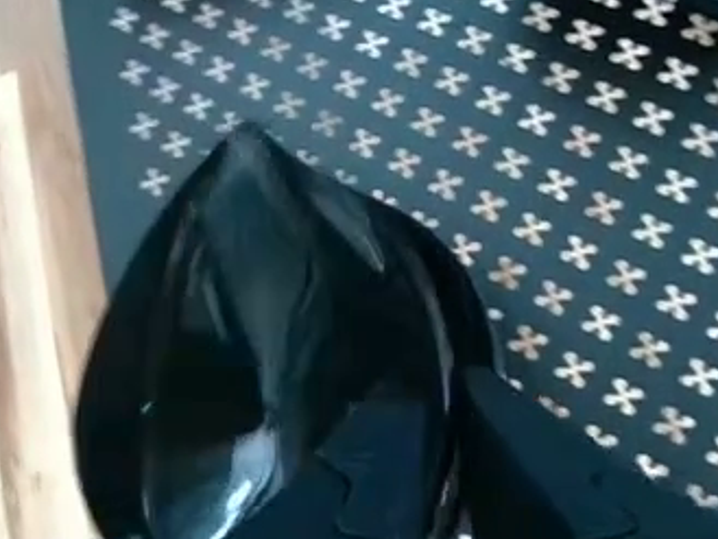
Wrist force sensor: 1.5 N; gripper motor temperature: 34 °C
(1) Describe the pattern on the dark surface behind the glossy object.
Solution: It has rows of small, pale, four-armed cross or flower shapes.
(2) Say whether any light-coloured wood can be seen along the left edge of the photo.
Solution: Yes, there is light-coloured wood along the left edge.
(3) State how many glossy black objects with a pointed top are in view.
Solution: Just one.
(4) Identify whichever of the spot at (249,369) and pixel (70,372) lies farther from the camera.
Solution: Pixel (70,372) is deeper.
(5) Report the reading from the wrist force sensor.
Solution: The wrist force sensor reads 1.5 N.
